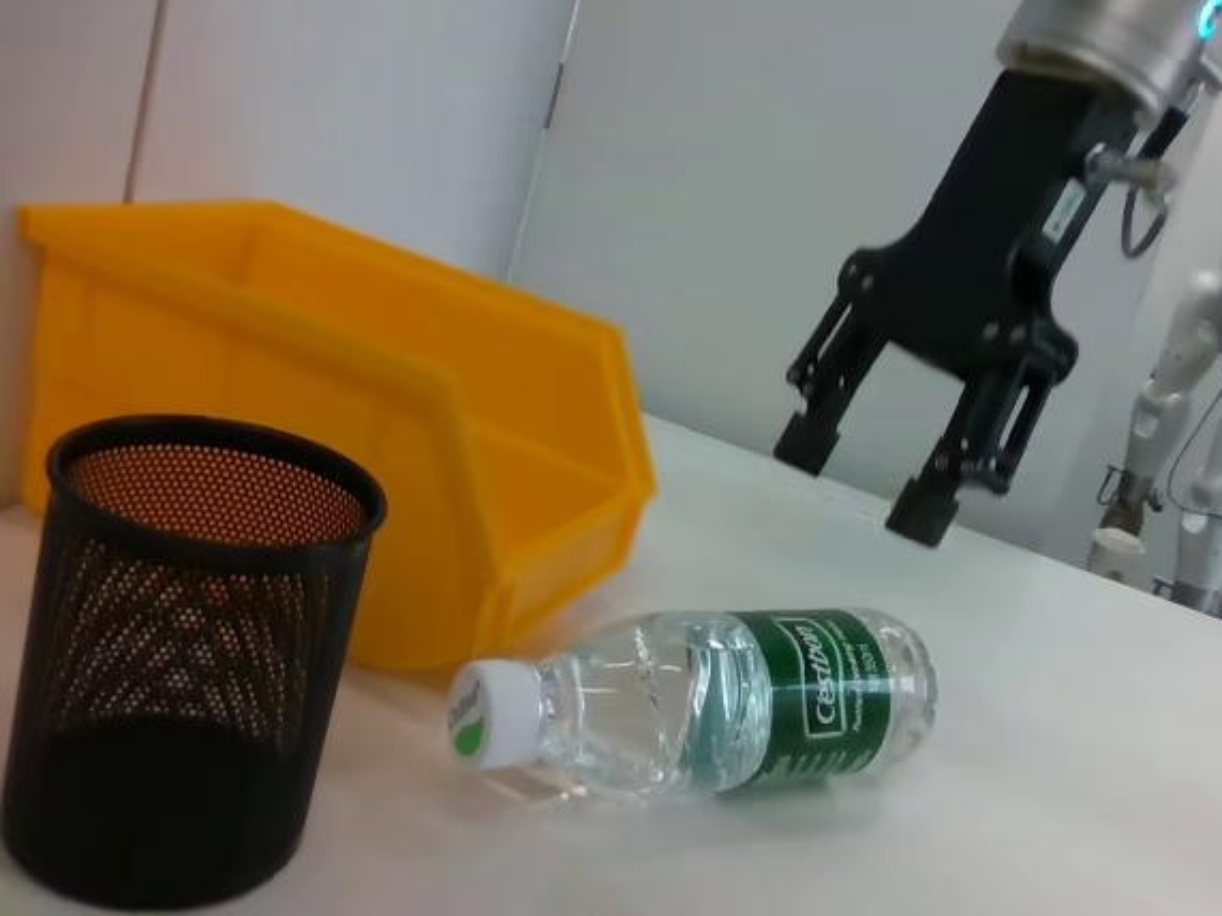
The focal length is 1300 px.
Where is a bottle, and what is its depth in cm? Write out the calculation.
Location: (698, 700)
Edges: (687, 610), (697, 796)
Apparent span = sqrt((697 - 687)**2 + (796 - 610)**2) = 186 px
Real span ~ 6.1 cm
Distance from the camera = focal length * real span / apparent span = 1300 * 6.1 / 186 = 42.6 cm
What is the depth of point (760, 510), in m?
0.755
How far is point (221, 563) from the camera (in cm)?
30.4
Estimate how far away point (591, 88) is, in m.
0.877
